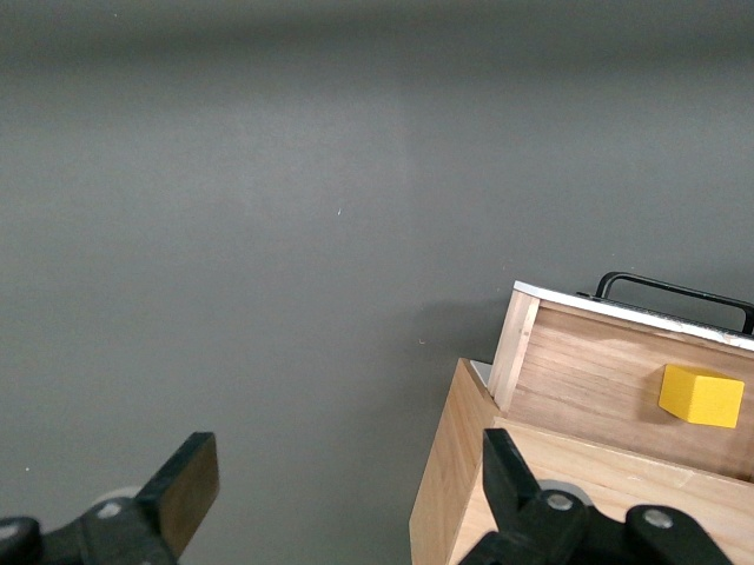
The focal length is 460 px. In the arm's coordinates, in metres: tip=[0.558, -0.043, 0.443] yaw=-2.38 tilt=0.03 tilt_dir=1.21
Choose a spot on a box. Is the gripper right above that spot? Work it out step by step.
Box: at (455, 482)
Spot straight below the gripper: (382, 299)
Gap right in the picture ≈ 0.077 m
Gap up in the picture ≈ -0.177 m
Picture right, in the arm's axes = (cos(yaw), sin(yaw)) = (cos(-2.38), sin(-2.38)) = (-0.724, -0.690)
Picture up, in the arm's axes = (-sin(yaw), cos(yaw)) = (0.690, -0.724)
Move = gap right × picture right + gap up × picture up = 0.077 × (-0.724, -0.690) + (-0.177) × (0.690, -0.724) = (-0.178, 0.075) m
Goal = tip + move = (0.558, -0.043) + (-0.178, 0.075) = (0.380, 0.032) m
Length of the move = √((-0.178)² + 0.075²) = 0.193 m
Lined up (within 0.02 m)? 0.193 ≥ 0.02, so no
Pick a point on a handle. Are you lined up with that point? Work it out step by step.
Handle: at (676, 288)
Spot straight below the gripper: (382, 299)
Gap right in the picture ≈ 0.305 m
Gap up in the picture ≈ 0.024 m
Picture right, in the arm's axes = (cos(yaw), sin(yaw)) = (cos(-2.38), sin(-2.38)) = (-0.724, -0.690)
Picture up, in the arm's axes = (-sin(yaw), cos(yaw)) = (0.690, -0.724)
Move = gap right × picture right + gap up × picture up = 0.305 × (-0.724, -0.690) + 0.024 × (0.690, -0.724) = (-0.204, -0.228) m
Goal = tip + move = (0.558, -0.043) + (-0.204, -0.228) = (0.354, -0.271) m
Length of the move = √((-0.204)² + (-0.228)²) = 0.306 m
Lined up (within 0.02 m)? 0.306 ≥ 0.02, so no
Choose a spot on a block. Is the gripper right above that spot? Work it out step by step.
Block: at (700, 394)
Spot straight below the gripper: (382, 299)
Gap right in the picture ≈ 0.317 m
Gap up in the picture ≈ -0.079 m
Picture right, in the arm's axes = (cos(yaw), sin(yaw)) = (cos(-2.38), sin(-2.38)) = (-0.724, -0.690)
Picture up, in the arm's axes = (-sin(yaw), cos(yaw)) = (0.690, -0.724)
Move = gap right × picture right + gap up × picture up = 0.317 × (-0.724, -0.690) + (-0.079) × (0.690, -0.724) = (-0.284, -0.162) m
Goal = tip + move = (0.558, -0.043) + (-0.284, -0.162) = (0.274, -0.205) m
Length of the move = √((-0.284)² + (-0.162)²) = 0.327 m
Lined up (within 0.02 m)? 0.327 ≥ 0.02, so no
